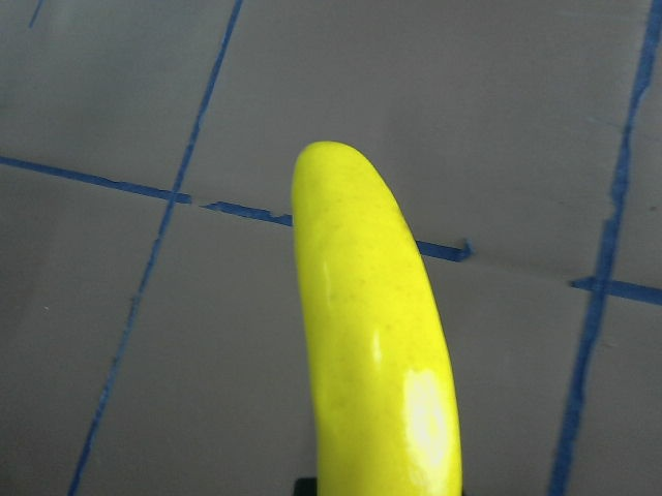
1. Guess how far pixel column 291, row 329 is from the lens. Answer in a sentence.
The distance between the camera and pixel column 291, row 329 comes out to 40.4 cm.
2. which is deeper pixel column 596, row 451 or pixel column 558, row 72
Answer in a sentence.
Of pixel column 596, row 451 and pixel column 558, row 72, the more remote from the camera is pixel column 558, row 72.
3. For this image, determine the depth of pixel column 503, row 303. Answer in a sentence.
The z-distance from the camera to pixel column 503, row 303 is 33.8 cm.
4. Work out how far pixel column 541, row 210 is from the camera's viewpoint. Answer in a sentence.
Judging by eye, pixel column 541, row 210 is 34.3 cm from the camera.
